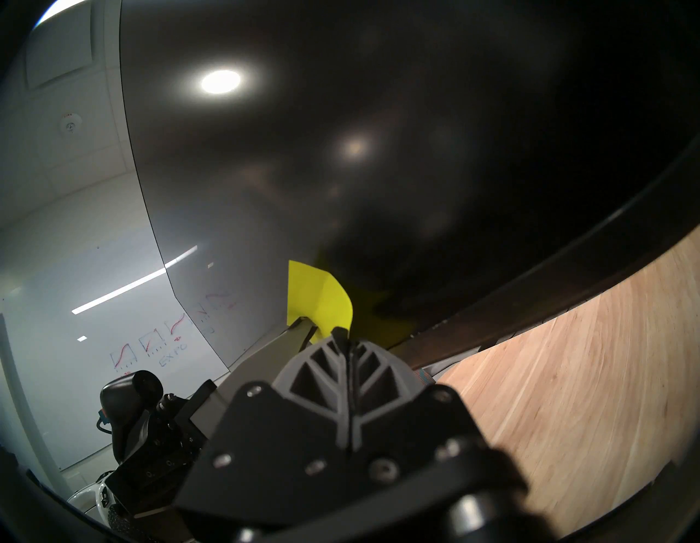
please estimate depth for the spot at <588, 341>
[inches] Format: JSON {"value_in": 13.7}
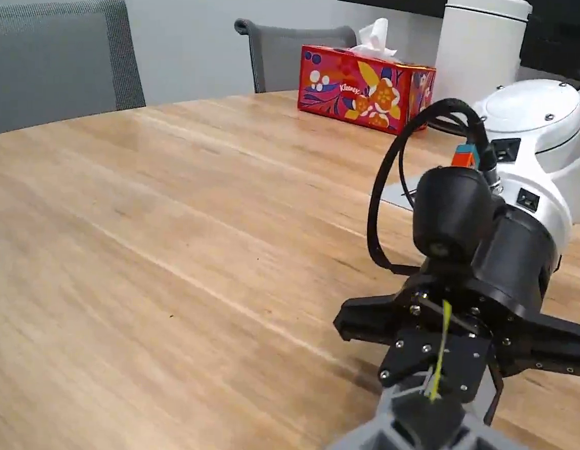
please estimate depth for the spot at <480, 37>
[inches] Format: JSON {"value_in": 34.8}
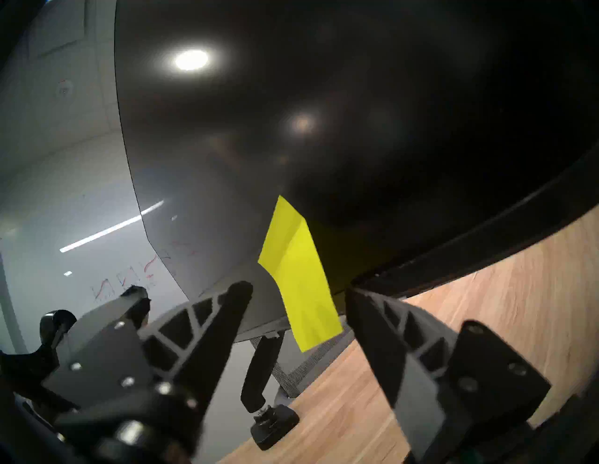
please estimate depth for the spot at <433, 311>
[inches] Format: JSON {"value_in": 19.1}
